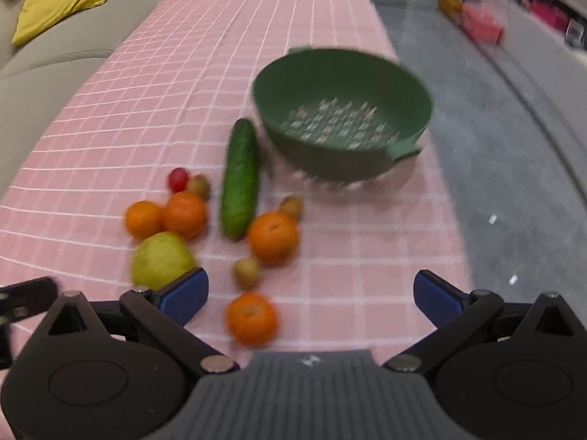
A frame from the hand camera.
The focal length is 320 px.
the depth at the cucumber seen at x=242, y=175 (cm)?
The cucumber seen at x=242, y=175 sits about 31.1 centimetres away.
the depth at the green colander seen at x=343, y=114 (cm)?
The green colander seen at x=343, y=114 sits about 42.6 centimetres away.
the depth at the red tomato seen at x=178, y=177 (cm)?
The red tomato seen at x=178, y=177 sits about 32.3 centimetres away.
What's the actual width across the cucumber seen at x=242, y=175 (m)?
Looks like 0.035 metres.
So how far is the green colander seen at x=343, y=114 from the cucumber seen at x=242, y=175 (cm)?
Close to 18.5 centimetres.
